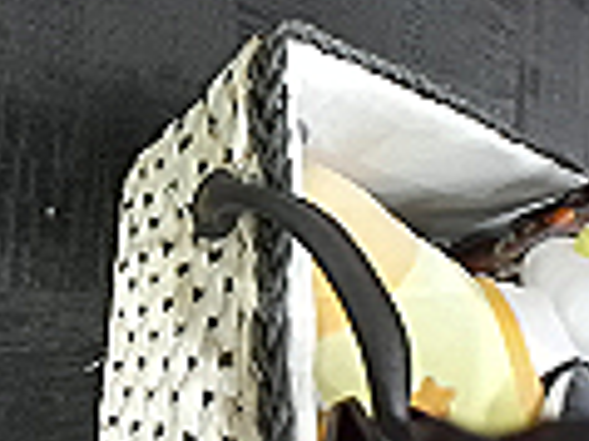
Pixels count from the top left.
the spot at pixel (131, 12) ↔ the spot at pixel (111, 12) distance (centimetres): 1.9
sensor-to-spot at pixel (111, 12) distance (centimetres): 42.2
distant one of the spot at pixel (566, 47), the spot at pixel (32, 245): spot at pixel (566, 47)
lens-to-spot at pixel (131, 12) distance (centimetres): 43.3
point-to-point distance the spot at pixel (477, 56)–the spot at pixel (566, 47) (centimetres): 37.4
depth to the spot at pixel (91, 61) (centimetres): 41.1
